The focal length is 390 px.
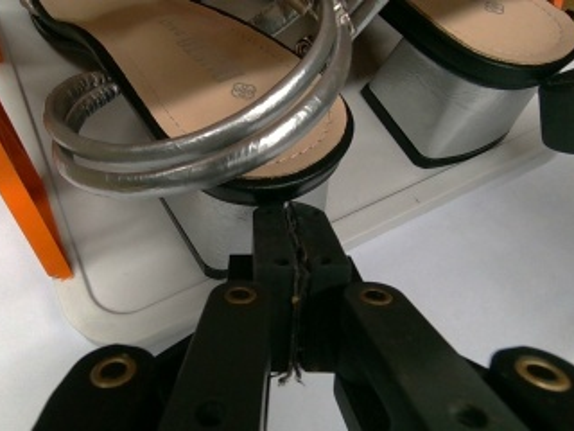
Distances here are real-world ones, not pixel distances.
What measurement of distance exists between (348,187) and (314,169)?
0.08 m

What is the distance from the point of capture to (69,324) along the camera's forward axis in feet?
0.42

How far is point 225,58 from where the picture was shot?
0.12 meters

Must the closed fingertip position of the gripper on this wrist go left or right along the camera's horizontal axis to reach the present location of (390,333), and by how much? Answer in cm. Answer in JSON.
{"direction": "right", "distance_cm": 1.7}

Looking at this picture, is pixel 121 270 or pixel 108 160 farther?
pixel 121 270

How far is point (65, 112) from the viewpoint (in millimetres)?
108

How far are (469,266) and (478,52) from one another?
8.1 cm

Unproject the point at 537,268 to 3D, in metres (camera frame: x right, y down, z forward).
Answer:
(0.103, 0.022, 0.169)

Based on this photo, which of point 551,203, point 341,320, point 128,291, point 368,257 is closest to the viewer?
point 341,320

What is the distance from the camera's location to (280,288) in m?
0.07

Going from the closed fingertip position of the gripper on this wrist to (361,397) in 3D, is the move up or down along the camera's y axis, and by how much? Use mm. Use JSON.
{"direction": "down", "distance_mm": 25}

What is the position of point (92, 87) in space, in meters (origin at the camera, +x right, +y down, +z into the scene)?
(-0.066, -0.044, 0.126)

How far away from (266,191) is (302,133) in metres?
0.01

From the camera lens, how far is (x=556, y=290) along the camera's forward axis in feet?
0.54

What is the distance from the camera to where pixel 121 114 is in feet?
0.53

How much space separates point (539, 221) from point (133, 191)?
17.6 centimetres

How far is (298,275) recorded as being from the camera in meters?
0.08

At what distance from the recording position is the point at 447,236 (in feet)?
0.56

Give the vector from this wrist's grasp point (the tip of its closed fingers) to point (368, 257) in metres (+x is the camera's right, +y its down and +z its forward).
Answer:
(0.033, 0.009, 0.044)

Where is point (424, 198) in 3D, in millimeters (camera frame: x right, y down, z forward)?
(55, -7, 162)

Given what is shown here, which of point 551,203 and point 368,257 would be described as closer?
point 368,257

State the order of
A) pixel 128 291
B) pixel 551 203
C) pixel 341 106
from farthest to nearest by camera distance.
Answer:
pixel 551 203, pixel 128 291, pixel 341 106

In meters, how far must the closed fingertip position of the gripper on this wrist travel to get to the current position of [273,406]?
0.06

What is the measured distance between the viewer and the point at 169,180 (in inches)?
2.98

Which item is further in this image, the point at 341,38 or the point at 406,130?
the point at 406,130

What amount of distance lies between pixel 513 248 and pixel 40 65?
0.22 meters

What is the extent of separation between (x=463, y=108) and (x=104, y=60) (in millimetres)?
125
